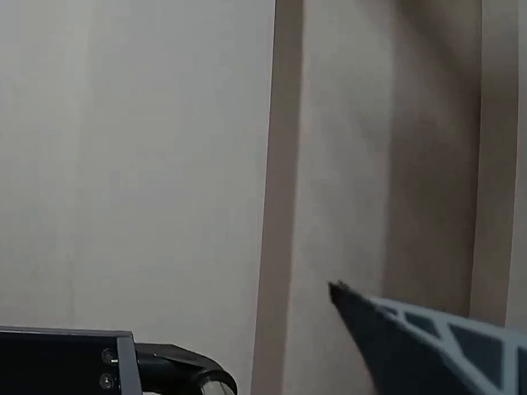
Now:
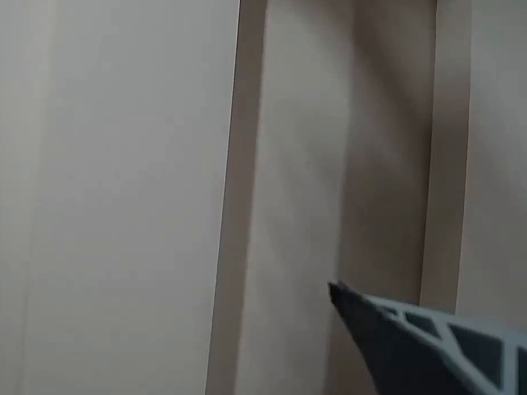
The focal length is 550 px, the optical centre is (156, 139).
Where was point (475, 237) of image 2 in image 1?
out of view
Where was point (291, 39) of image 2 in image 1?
[331, 1]
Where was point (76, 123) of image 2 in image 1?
[117, 91]
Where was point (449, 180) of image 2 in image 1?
[499, 141]
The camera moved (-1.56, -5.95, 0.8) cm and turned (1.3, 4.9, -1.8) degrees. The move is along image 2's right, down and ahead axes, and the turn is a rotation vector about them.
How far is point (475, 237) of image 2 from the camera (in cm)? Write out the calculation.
Same point in image 1: out of view, so can't triangulate
Estimated depth ≈ 170.3 cm
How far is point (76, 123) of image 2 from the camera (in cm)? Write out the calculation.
Same point in image 1: (117, 91)
Lens distortion: small
Corrected for the turn = (117, 91) rotated by (-1.3, -4.9, 1.8) degrees = (71, 101)
Disparity in y = 101 − 123 = -22 px
Pixels from centre = 101 − 139 = -38 px
Depth = (focal length × move down − pixels from centre × move ahead) / disparity = (550 × (-5.95) − (-38) × 0.8) / (-22) = (-3272.5 − (-30.4)) / (-22) = -3242.1 / (-22) = 147.4 cm
